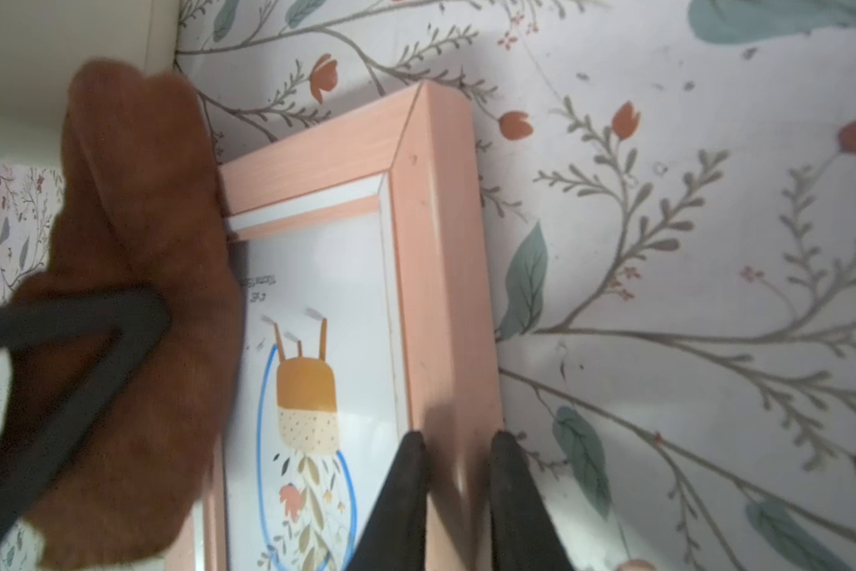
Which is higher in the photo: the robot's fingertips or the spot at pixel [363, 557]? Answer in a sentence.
The robot's fingertips are higher in the photo.
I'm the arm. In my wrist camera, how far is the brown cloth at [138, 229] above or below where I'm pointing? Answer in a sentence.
In the tool frame, the up-or-down offset from the tool line to the brown cloth is 0.027 m up.
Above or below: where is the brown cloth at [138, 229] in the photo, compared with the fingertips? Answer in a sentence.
In the photo, the brown cloth at [138, 229] is above the fingertips.
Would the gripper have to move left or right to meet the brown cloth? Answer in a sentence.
Horizontally, the brown cloth is offset from the gripper to the left.
